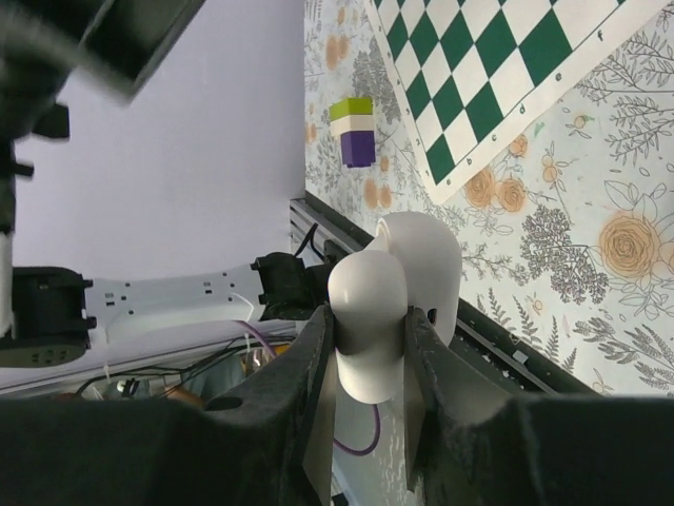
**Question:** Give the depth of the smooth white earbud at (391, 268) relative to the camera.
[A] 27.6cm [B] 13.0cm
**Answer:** [B]

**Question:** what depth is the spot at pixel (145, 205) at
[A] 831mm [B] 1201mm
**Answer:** [A]

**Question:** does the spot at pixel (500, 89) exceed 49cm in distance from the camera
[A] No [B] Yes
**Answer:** [A]

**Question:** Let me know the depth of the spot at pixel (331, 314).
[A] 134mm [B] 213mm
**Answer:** [A]

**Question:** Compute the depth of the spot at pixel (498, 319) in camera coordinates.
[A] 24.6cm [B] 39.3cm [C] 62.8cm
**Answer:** [B]

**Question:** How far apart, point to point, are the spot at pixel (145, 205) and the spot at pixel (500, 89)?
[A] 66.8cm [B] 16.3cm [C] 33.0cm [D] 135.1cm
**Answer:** [A]

